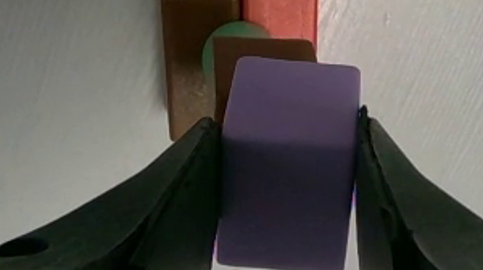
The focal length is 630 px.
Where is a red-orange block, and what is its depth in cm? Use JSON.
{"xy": [277, 0], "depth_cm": 24.7}
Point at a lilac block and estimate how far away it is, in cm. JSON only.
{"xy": [292, 111], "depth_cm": 14.1}
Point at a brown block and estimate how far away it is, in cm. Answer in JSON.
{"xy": [195, 7], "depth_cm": 24.1}
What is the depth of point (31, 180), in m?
0.28
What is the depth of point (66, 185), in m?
0.28
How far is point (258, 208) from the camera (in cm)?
13.9
